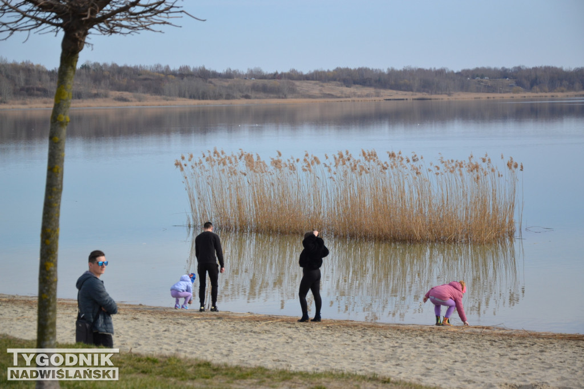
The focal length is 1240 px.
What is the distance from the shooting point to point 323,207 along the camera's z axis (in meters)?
35.0

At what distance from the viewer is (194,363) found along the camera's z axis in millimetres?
13266

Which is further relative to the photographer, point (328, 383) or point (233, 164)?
point (233, 164)

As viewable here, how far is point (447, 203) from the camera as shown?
31797 millimetres

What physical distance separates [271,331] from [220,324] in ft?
3.48

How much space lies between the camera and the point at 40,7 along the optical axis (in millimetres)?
9469

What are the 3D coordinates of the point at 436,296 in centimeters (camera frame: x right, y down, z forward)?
(224, 158, 1933)

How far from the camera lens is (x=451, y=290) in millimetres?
19406

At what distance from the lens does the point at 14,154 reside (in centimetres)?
7331

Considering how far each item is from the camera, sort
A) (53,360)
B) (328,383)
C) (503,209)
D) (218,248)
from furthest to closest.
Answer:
(503,209)
(218,248)
(328,383)
(53,360)

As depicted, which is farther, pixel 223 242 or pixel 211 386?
pixel 223 242

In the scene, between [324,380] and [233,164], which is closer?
[324,380]

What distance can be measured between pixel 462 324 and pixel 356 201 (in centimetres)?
1350

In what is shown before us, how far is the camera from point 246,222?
35875 millimetres

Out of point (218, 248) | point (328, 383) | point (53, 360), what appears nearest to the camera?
point (53, 360)

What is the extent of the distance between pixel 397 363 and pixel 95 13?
670cm

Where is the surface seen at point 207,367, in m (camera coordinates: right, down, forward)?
(-0.89, 1.81, 13.05)

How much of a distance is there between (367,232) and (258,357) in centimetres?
1855

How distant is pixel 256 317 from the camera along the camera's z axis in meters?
19.6

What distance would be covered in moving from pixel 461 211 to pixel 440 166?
20.0m

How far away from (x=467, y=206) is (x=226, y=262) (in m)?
6.50

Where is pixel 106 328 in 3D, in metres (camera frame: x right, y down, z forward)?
(-1.89, 1.36, 12.67)

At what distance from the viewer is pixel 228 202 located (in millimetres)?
36594
